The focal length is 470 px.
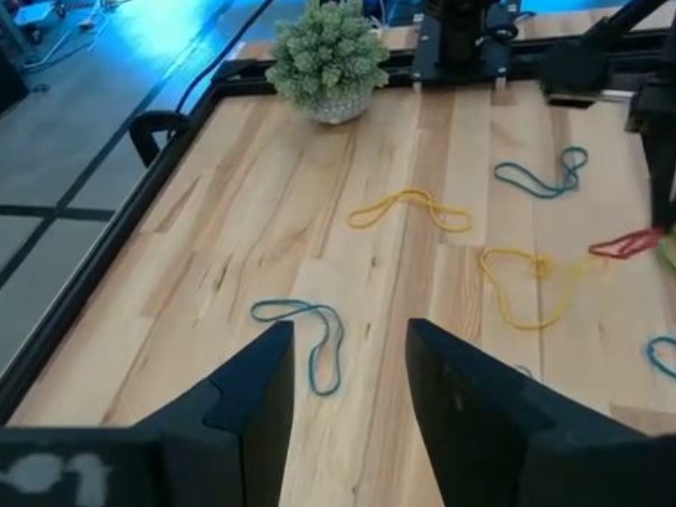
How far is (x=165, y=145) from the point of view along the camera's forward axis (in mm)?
659

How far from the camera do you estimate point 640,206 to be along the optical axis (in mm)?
466

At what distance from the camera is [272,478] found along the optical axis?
76 mm

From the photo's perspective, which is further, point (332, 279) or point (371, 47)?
point (371, 47)

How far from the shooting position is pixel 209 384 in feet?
0.237

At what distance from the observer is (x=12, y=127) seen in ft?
9.424

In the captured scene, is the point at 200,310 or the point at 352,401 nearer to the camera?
the point at 352,401

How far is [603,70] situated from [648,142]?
0.053 meters

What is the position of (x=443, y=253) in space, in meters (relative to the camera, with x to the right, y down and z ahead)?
(0.101, 0.000, 0.466)

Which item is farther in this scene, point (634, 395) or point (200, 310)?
point (200, 310)

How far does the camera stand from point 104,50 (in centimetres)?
345.7

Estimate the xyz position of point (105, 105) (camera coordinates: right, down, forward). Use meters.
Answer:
(-1.436, -0.911, 2.840)

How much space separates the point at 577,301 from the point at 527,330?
0.052m

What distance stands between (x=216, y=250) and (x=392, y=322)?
0.216m

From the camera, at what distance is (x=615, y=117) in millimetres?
563

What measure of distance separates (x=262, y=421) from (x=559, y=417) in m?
0.041

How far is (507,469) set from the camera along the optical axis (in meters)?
0.065
